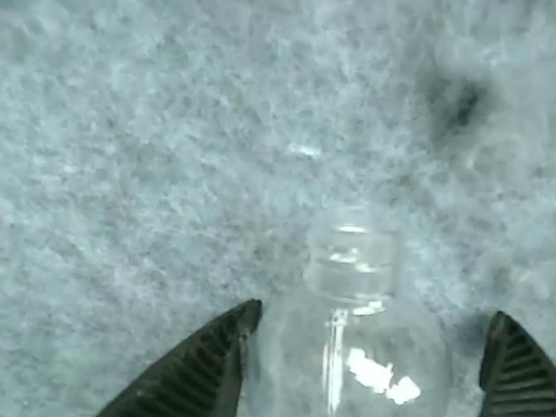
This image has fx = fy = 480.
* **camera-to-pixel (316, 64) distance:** 10 cm
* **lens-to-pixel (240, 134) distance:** 11 cm
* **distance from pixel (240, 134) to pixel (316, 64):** 2 cm
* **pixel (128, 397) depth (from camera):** 9 cm
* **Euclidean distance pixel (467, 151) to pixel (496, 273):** 3 cm
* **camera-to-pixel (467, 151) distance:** 10 cm
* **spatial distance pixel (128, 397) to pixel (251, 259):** 4 cm
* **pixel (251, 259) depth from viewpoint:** 11 cm
